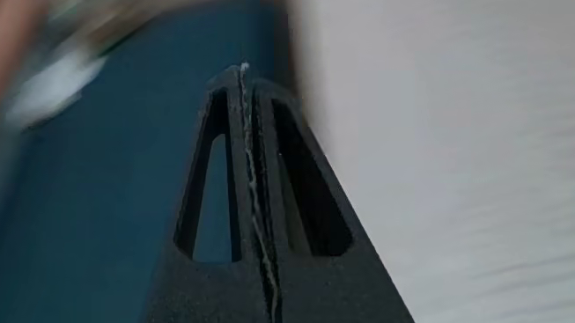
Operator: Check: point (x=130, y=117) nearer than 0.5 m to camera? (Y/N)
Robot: N
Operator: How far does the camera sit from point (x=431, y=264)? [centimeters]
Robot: 43.0 cm
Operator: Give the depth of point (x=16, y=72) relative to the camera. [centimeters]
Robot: 110.5 cm
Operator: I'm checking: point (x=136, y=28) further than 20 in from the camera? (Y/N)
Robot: Y
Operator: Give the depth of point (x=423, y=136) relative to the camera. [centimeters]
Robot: 52.0 cm
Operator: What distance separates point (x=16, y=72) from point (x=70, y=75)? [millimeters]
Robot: 126 mm
